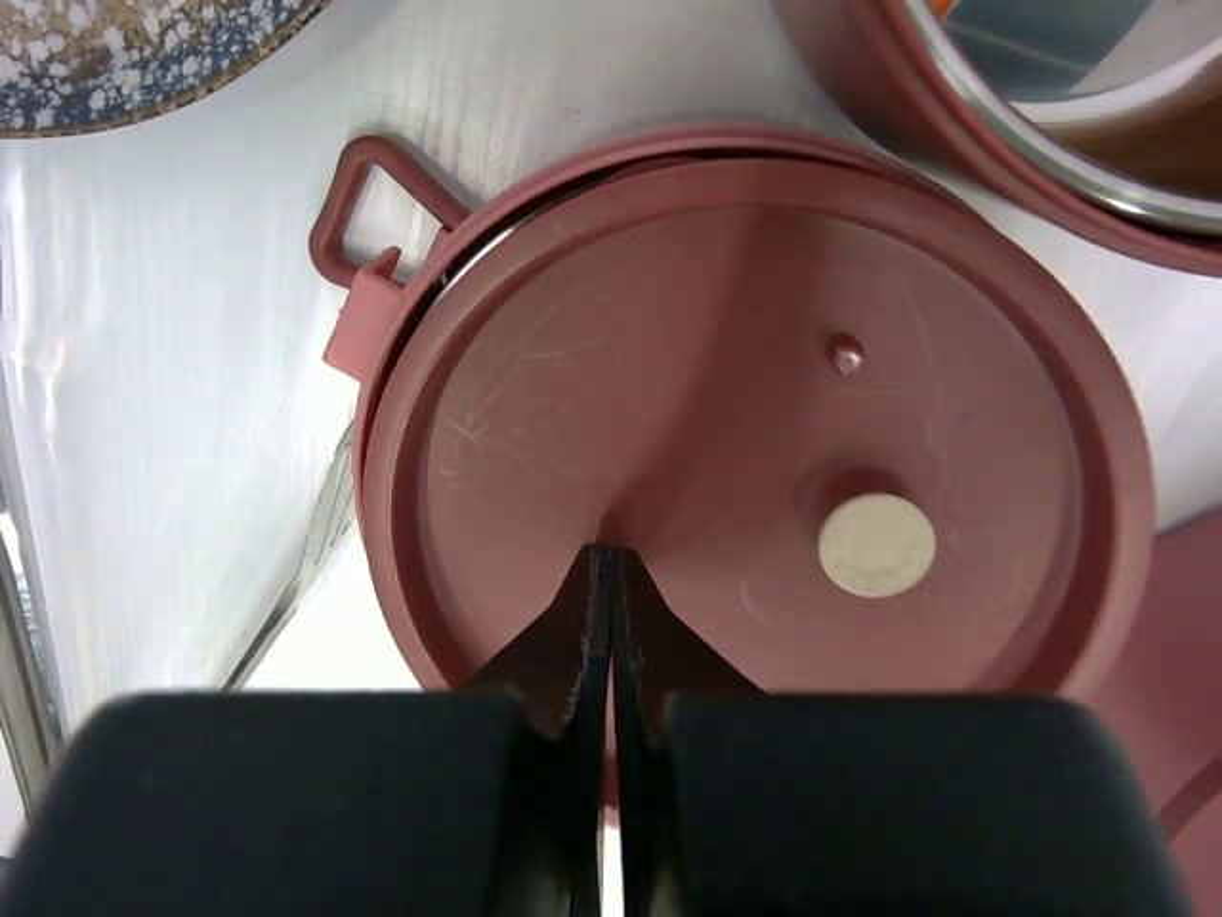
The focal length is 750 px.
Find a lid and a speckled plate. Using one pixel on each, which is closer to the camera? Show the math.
Lid: at (707, 354), depth ≈ 13.3 cm
Speckled plate: at (86, 65), depth ≈ 16.5 cm
Depths: 13.3 < 16.5
Closer to the camera: lid
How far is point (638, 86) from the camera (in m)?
0.17
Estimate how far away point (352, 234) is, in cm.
19.3
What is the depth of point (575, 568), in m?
0.13
